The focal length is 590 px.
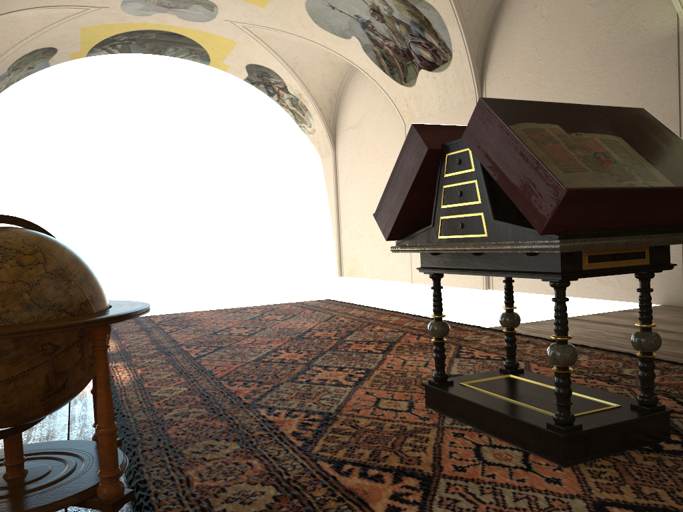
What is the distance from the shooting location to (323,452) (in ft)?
11.3

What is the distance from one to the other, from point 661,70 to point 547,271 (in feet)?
24.9

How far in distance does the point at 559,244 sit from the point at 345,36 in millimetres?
13357

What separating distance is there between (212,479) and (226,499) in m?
0.28

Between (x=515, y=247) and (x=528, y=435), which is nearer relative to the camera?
(x=515, y=247)

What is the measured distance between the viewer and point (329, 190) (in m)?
20.4

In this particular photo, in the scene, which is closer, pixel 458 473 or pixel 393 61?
pixel 458 473

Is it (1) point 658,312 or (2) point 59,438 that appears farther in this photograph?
(1) point 658,312

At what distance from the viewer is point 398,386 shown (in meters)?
4.87

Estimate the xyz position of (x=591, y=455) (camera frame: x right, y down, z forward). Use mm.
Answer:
(1319, 989, 3113)

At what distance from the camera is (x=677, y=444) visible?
3281mm

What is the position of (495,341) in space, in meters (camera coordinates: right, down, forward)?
(1.75, 0.83, 6.70)

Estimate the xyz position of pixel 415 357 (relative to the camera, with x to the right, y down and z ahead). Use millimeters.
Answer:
(749, 906, 6007)

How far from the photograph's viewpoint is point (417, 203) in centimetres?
398

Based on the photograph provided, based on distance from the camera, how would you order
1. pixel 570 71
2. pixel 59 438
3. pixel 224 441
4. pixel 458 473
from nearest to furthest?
pixel 458 473 → pixel 224 441 → pixel 59 438 → pixel 570 71

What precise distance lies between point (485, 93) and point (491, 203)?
10.3 metres

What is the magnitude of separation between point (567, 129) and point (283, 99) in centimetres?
1800

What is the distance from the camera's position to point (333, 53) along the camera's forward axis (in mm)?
17421

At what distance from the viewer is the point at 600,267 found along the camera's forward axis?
3.10 m

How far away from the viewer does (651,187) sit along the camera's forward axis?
285 cm

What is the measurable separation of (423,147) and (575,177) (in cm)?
113

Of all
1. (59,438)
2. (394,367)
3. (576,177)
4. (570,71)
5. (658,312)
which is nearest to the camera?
(576,177)

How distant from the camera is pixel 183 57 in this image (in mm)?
19261
